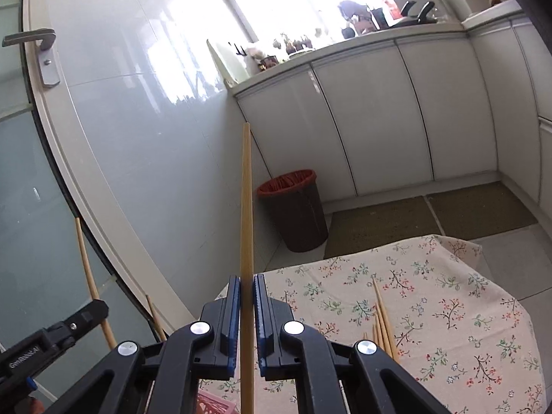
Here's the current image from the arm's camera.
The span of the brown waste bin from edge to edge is 0.215 m.
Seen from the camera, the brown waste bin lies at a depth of 0.871 m.
